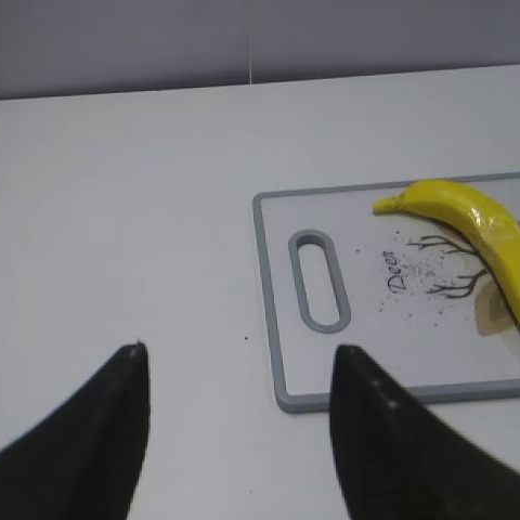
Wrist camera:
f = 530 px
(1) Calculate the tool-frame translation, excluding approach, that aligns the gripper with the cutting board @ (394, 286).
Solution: right by 13.3 cm / down by 11.6 cm
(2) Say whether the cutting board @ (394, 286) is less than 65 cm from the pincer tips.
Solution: yes
